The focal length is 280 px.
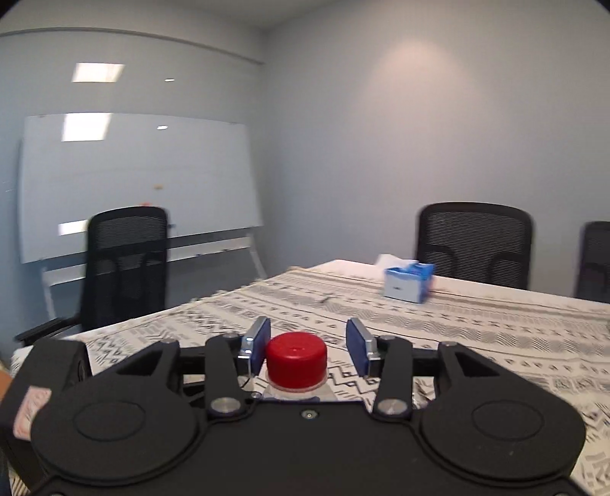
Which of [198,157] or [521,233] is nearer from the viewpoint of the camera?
[521,233]

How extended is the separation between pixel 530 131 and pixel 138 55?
8.661 ft

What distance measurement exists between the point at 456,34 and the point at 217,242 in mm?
2201

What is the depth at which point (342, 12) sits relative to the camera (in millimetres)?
1670

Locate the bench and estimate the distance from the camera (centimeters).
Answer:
(355,267), 101.1 centimeters

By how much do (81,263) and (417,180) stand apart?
80.94 inches

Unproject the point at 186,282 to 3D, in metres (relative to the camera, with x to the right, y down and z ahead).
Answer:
(-0.853, 0.205, 1.870)

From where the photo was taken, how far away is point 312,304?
0.684 meters

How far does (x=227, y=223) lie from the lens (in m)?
2.028

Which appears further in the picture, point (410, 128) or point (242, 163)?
point (242, 163)

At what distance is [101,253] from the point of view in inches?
35.35

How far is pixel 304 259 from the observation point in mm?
2243

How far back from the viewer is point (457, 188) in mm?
1470

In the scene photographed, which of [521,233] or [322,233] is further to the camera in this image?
[322,233]

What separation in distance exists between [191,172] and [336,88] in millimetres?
1207

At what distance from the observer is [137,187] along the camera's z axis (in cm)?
153.8

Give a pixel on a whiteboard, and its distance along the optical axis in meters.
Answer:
[134,179], 1.521 meters

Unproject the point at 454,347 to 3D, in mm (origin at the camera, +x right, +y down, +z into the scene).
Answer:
(49, 32, 83)

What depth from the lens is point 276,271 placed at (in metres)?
2.438
